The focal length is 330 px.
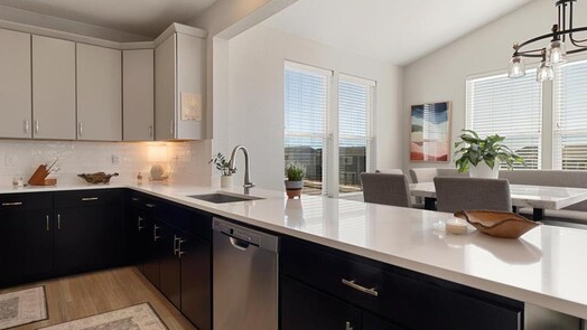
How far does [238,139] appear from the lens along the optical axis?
11.8 feet

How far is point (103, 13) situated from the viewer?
3.30 metres

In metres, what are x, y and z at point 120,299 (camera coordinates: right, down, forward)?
(-1.40, 1.09, 2.64)

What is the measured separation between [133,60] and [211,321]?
9.42 feet

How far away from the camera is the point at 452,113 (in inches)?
208

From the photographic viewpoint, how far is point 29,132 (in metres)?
3.01

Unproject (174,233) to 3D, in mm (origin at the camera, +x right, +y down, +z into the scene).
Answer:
(-873, 498, 2400)

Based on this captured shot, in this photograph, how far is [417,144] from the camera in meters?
5.64

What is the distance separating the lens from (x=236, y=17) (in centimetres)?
284

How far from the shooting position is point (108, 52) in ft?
11.2

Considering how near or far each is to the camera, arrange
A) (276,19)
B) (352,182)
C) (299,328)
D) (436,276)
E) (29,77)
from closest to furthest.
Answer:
(436,276)
(299,328)
(29,77)
(276,19)
(352,182)

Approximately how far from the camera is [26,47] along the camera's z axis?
296 cm

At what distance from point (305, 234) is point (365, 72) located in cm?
427

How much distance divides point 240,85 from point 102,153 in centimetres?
178

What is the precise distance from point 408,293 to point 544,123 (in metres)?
4.67

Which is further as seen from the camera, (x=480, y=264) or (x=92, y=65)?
(x=92, y=65)

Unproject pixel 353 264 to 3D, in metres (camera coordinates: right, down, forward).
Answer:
(0.20, 0.34, 1.16)

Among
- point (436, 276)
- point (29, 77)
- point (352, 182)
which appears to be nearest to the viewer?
point (436, 276)

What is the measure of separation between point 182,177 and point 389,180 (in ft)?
7.24

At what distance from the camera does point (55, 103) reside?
3.14 meters

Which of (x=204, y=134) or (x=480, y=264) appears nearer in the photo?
(x=480, y=264)

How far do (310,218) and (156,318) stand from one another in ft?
5.05

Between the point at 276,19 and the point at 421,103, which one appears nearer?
the point at 276,19
